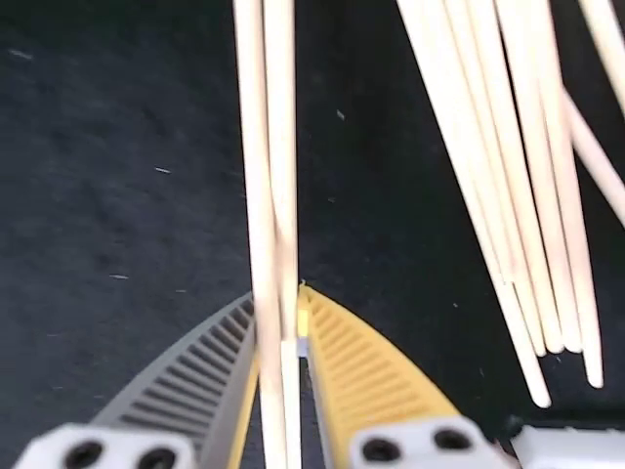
Depth of the point at 604,45 from the viewer?
Answer: roughly 12.0 centimeters
Report the point-to-point distance between the point at 604,45 and the point at 17,75.
Answer: roughly 17.2 centimeters
Based on this photo, what's the distance between the point at 382,417 and the point at 245,260?
Answer: roughly 8.3 centimeters
